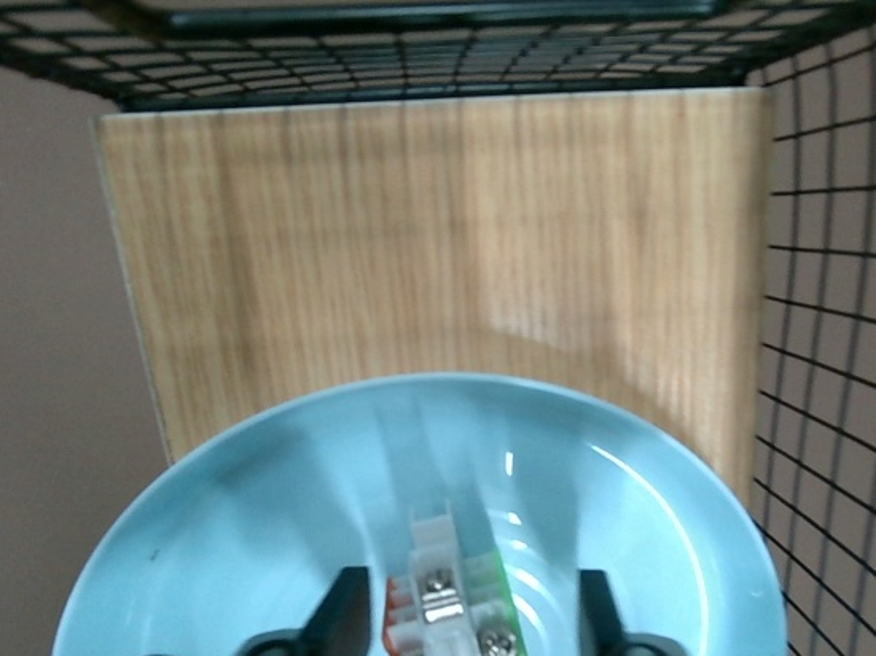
- Which way to the wooden board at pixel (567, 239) from the tool tip, left or right?
[A] right [B] left
- [A] right
- How far do the fingertips need to slide left or right to match up with the plate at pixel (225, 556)?
[A] 6.0 cm to the right [B] 6.0 cm to the left
- [B] 6.0 cm to the left
- What's the vertical misalignment between the gripper heading and the wooden board, seen in the wrist cam?
[A] 9.9 cm up [B] 9.9 cm down
- [A] 9.9 cm up
